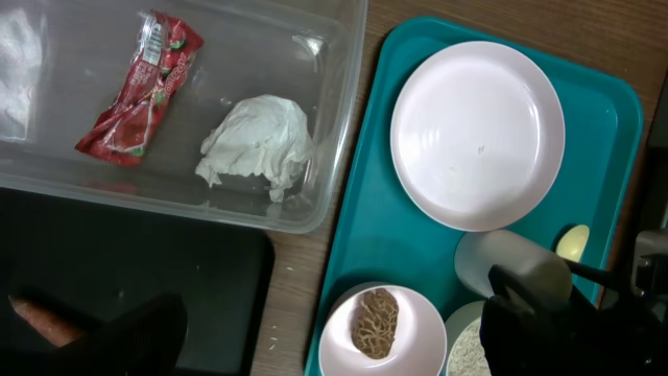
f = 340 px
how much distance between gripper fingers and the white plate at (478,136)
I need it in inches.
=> It measures 12.3 in.
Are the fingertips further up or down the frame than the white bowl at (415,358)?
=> In the frame, the fingertips appear further up.
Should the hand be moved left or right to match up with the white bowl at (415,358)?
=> The answer is right.
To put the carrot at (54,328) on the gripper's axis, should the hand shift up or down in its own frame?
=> For pointing at the carrot at (54,328), the required vertical shift in the gripper's own frame is down.
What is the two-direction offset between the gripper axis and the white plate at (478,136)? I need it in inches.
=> The in-plane displacement from the gripper axis to the white plate at (478,136) amounts to 5.9 in right and 1.3 in down.
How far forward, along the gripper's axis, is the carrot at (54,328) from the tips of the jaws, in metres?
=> Looks like 0.141 m.
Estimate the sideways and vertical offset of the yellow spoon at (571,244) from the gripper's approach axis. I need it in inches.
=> The in-plane displacement from the gripper axis to the yellow spoon at (571,244) amounts to 10.2 in right and 5.7 in down.
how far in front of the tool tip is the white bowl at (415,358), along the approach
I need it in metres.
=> About 0.156 m, forward only.
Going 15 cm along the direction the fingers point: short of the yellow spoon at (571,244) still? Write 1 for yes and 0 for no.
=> 1
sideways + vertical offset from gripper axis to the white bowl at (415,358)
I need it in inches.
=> To center the white bowl at (415,358) on the tool axis, the gripper moves 3.2 in right and 8.9 in down.
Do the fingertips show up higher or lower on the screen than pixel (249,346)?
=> The fingertips are higher in the picture.
